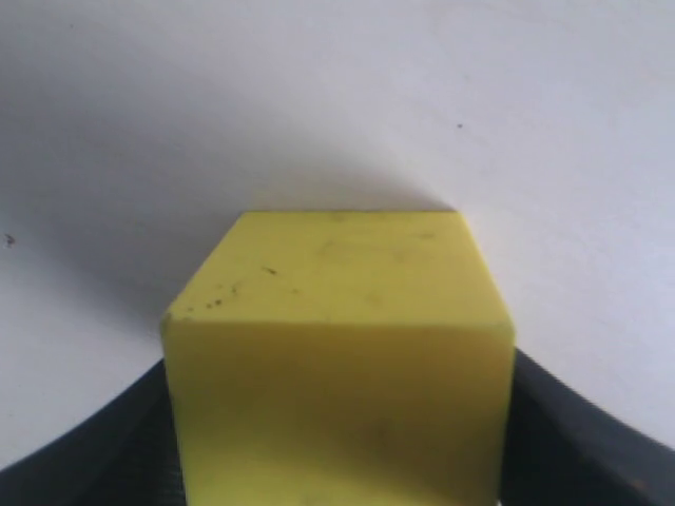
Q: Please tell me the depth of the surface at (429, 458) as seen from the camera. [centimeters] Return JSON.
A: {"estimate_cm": 7.1}
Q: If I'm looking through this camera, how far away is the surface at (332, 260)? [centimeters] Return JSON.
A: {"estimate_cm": 10.8}
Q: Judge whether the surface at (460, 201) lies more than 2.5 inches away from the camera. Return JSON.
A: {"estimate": true}
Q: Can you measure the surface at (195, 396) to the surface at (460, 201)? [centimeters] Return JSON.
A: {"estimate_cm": 8.4}
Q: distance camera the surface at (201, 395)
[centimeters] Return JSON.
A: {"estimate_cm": 9.2}
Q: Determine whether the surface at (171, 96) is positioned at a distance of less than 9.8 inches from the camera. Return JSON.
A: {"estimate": true}
